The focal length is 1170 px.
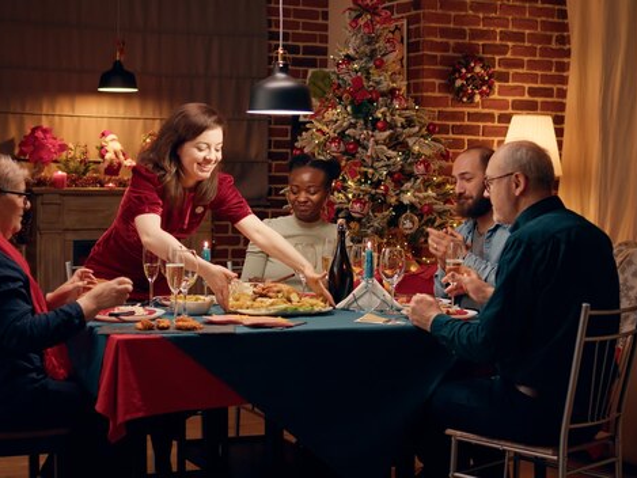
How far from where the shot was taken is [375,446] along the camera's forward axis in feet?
12.3

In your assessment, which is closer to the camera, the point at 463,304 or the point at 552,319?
the point at 552,319

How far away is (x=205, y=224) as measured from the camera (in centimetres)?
820

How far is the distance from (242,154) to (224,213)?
3852mm

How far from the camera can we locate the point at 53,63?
25.9 feet

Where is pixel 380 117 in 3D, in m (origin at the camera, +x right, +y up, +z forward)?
(0.35, 0.68, 6.55)

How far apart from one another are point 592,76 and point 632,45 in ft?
1.25

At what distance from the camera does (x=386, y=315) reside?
399 centimetres

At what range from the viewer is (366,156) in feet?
21.6

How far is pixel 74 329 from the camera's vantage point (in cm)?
342

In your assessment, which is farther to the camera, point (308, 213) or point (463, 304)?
point (308, 213)

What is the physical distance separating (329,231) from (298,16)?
140 inches

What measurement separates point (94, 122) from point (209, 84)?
35.8 inches

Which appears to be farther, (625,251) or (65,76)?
(65,76)

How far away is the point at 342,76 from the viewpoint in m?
6.61

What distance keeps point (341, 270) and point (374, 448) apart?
0.80 m

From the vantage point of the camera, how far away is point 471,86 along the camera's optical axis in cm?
725

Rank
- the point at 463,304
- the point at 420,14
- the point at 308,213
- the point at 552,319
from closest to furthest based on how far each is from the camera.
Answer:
the point at 552,319, the point at 463,304, the point at 308,213, the point at 420,14

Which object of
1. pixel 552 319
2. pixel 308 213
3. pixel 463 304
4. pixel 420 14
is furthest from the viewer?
pixel 420 14

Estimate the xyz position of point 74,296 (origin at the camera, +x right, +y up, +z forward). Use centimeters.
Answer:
(-82, -19, 388)

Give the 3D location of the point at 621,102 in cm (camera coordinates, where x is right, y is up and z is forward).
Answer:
(176, 79, 684)

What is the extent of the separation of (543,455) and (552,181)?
2.73 feet

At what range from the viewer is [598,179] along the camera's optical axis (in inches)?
274
